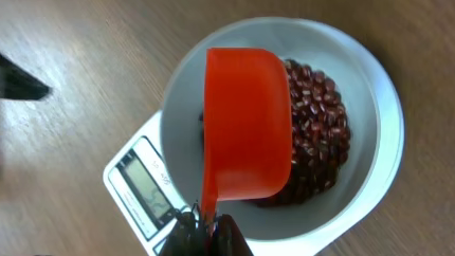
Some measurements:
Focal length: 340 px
Q: Looking from the bowl seen at column 303, row 40 in the image, is the scoop seen at column 247, row 109 up or down?
1. up
2. down
A: 2
Q: Suppose the fingers open to 0.02 m. Is the scoop seen at column 247, row 109 narrow enough to slip between them?
1. No
2. Yes
A: 1
Q: In camera depth, does carrying the scoop seen at column 247, row 109 to the bowl seen at column 303, row 40 take it farther from the lens or closer to the lens?
1. farther
2. closer
A: 1
